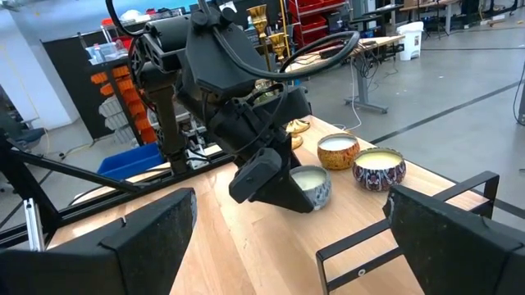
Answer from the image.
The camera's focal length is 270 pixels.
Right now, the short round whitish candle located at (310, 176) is 10.4 inches from the gripper tips.
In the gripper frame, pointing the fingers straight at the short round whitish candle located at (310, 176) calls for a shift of 2.1 inches to the right and 4.2 inches down.
